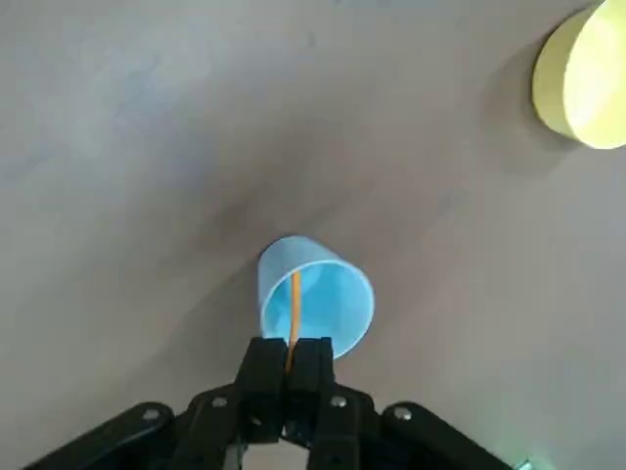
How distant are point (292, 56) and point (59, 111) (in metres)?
0.16

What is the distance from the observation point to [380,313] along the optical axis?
363 millimetres

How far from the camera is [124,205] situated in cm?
26.9

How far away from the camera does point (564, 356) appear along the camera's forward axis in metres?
0.46

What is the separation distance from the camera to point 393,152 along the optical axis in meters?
0.31

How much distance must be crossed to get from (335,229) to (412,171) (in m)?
0.08

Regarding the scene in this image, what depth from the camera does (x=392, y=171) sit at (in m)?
0.32

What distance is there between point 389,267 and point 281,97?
17.5 centimetres

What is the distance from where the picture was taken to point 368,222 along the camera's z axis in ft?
1.07

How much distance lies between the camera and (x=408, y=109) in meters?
0.30

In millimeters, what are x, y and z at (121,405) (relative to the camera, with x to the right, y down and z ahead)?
(-166, 142, 320)

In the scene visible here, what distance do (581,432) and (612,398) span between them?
0.06m

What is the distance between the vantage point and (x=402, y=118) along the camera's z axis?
305 mm

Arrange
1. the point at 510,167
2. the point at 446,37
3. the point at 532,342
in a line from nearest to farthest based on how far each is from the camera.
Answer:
the point at 446,37
the point at 510,167
the point at 532,342

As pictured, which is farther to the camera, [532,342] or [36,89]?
[532,342]

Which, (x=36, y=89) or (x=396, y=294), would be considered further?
(x=396, y=294)

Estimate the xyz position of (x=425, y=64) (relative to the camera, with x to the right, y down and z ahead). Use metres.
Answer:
(0.086, -0.137, 0.295)
